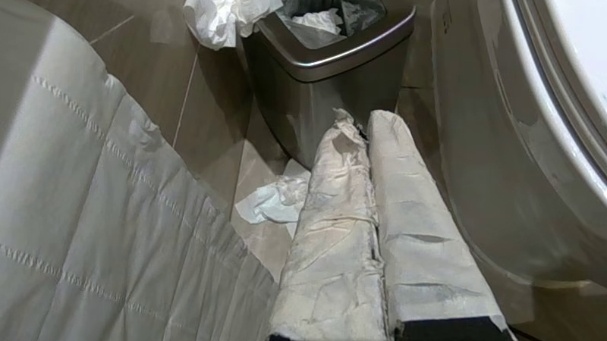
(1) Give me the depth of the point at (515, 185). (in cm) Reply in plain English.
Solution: Approximately 53.1 cm.
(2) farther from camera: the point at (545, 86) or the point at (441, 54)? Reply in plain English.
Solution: The point at (441, 54) sits farther back.
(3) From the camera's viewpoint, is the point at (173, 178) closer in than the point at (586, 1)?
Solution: Yes
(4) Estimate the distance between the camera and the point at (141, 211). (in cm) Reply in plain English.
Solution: Depth: 24.2 cm.
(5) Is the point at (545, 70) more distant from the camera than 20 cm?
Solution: Yes
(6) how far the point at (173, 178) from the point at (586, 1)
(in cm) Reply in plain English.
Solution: Approximately 32.1 cm.
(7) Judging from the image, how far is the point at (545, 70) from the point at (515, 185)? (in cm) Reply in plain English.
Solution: Around 19.3 cm.
